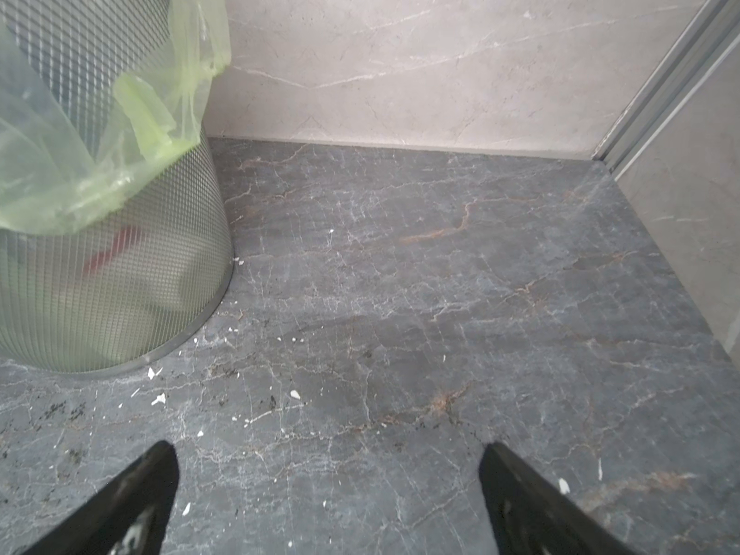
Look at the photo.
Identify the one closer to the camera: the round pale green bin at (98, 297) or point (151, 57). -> point (151, 57)
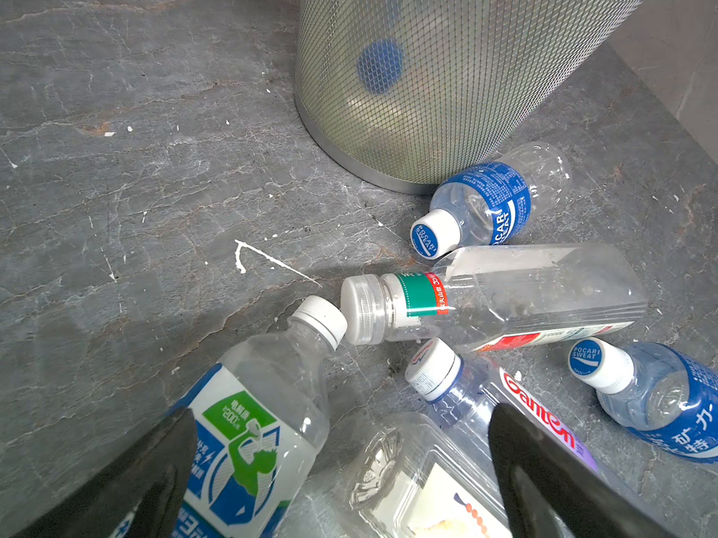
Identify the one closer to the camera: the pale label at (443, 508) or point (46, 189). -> pale label at (443, 508)
